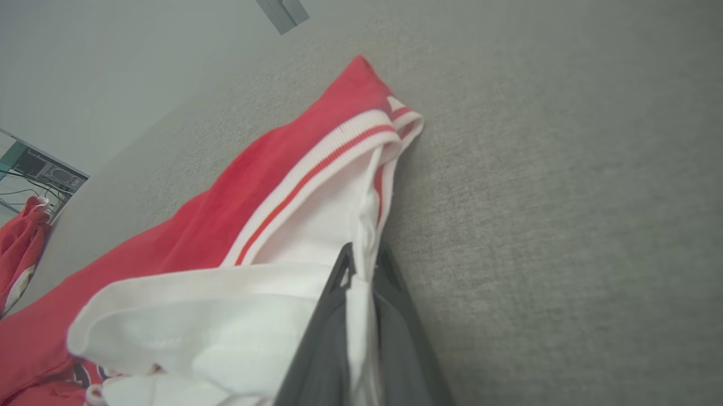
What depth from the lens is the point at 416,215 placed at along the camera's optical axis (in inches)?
3.78

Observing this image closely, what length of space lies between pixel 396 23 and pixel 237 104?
0.144 meters

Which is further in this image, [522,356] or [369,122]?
[369,122]

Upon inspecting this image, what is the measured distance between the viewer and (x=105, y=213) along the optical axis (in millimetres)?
271

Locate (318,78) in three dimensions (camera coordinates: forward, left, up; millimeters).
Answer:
(181, 27, 80)

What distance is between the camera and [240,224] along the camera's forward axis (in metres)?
0.117

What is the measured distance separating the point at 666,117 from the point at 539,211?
0.043m

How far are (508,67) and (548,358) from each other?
9.9cm

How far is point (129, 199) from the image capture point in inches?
10.10

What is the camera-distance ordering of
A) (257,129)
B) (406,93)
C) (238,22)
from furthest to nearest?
(238,22) > (257,129) > (406,93)

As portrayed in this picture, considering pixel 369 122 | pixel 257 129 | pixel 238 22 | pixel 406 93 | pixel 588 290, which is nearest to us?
pixel 588 290

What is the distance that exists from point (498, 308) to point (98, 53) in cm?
92.8

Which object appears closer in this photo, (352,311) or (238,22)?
(352,311)

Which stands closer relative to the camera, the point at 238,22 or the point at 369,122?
the point at 369,122

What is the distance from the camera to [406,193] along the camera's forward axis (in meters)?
0.103

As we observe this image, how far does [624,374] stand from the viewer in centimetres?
5.3

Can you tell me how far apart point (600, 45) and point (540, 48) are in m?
0.019

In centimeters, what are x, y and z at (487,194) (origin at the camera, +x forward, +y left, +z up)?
(8.6, -4.0, 0.2)

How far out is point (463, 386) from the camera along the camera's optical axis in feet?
0.217

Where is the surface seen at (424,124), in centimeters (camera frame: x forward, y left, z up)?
(11.4, -2.7, 3.2)

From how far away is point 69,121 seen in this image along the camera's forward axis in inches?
30.77

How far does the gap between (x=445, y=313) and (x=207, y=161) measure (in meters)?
0.194

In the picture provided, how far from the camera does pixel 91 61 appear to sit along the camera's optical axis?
0.637m
